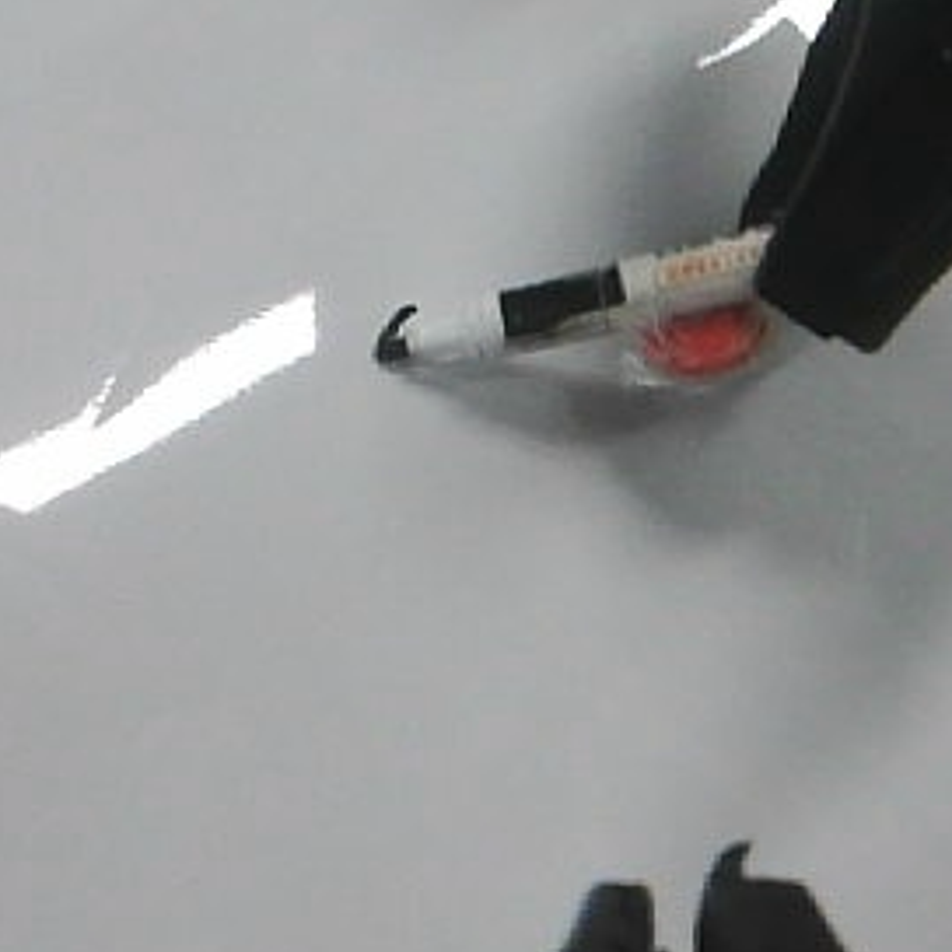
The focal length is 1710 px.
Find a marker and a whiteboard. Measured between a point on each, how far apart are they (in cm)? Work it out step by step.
Marker: pixel (638, 292), depth ≈ 37.5 cm
Whiteboard: pixel (85, 859), depth ≈ 35.6 cm
Offset across the image ≈ 16.6 cm
Depth offset = 37.5 - 35.6 = 1.9 cm
Total distance = √(offset across the image² + depth offset²) = √(16.6² + 1.9²) = 16.7 cm
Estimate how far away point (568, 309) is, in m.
0.38
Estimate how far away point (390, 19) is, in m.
0.40
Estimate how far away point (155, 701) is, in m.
0.36
